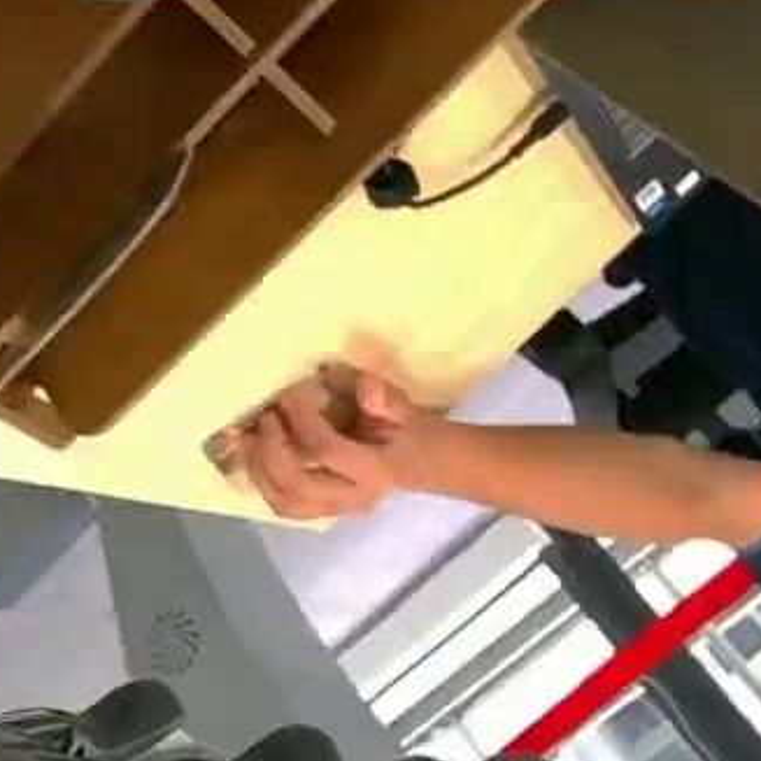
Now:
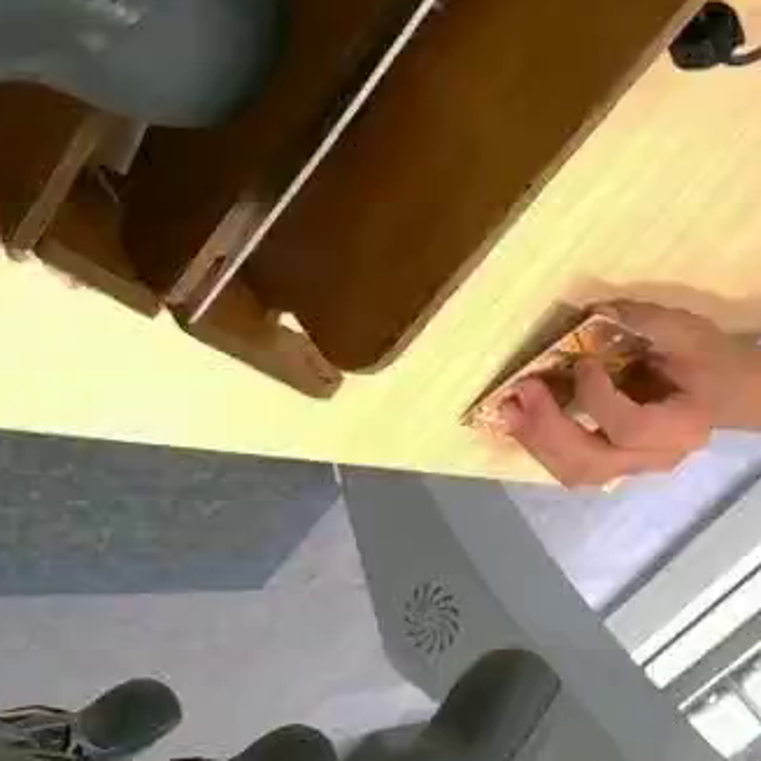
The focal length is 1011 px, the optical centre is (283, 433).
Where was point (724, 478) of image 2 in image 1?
[454, 528]
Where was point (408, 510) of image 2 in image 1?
[158, 542]
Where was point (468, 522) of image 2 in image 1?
[214, 559]
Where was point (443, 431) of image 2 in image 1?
[172, 474]
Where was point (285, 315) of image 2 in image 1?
[37, 389]
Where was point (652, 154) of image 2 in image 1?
[356, 265]
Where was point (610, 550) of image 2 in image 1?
[347, 592]
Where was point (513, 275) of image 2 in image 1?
[241, 349]
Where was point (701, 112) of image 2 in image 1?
[395, 237]
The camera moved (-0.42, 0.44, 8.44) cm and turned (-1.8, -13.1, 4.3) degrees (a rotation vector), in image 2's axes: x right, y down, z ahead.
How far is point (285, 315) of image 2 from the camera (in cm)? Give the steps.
In image 1: (37, 389)
Lens distortion: small
With the camera's turn undone = (37, 389) rotated by (1.8, 13.1, -4.3) degrees = (269, 368)
Parallax in y = 368 - 315 = 53 px
Pixels from centre = 368 - 433 = -65 px
Depth = (focal length × move down - pixels from centre × move ahead) / parallax = (1011 × 0.44 - (-65) × 8.44) / 53 = (444.84 - (-548.6)) / 53 = 993.44 / 53 = 18.7 cm
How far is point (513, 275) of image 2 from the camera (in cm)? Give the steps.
In image 1: (241, 349)
Lens distortion: small
With the camera's turn undone = (241, 349) rotated by (1.8, 13.1, -4.3) degrees = (467, 310)
Parallax in x = 467 - 513 = -46 px
Pixels from centre = 467 - 283 = 184 px
Depth = (focal length × move right - pixels from centre × move ahead) / parallax = (1011 × (-0.42) - 184 × 8.44) / (-46) = (-424.62 - 1552.96) / (-46) = -1977.58 / (-46) = 43.0 cm
